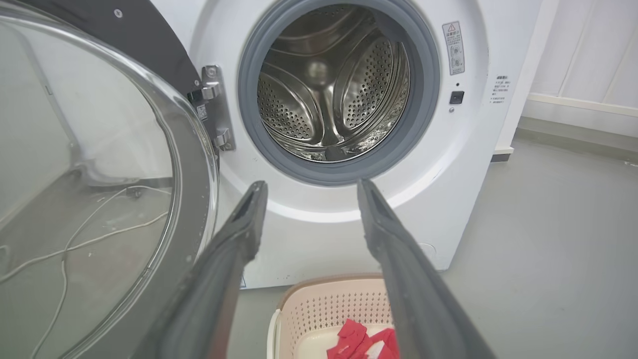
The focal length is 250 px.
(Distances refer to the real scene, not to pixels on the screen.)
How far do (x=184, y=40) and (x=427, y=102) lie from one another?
0.399 metres

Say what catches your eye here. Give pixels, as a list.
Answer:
- door (99, 199)

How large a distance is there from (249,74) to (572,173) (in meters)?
1.466

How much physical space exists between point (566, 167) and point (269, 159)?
4.768ft

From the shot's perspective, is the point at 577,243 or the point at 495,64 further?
the point at 577,243

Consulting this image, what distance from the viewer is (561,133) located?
134.3 centimetres

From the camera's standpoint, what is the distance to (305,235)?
21.02 inches

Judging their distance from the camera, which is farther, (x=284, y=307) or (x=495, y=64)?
(x=284, y=307)

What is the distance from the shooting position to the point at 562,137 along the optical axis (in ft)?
4.335

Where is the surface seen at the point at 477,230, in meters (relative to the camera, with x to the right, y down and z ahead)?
(0.546, 0.192, 0.815)

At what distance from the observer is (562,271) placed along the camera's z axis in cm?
65.2

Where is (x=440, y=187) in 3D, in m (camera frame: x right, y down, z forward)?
(0.256, 0.028, 0.501)

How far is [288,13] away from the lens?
346 mm

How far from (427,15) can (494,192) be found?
0.905 meters

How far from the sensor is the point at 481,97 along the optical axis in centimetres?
41.5

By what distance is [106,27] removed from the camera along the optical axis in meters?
0.213

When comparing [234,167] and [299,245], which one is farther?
[299,245]

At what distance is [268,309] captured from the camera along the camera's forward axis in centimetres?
59.3
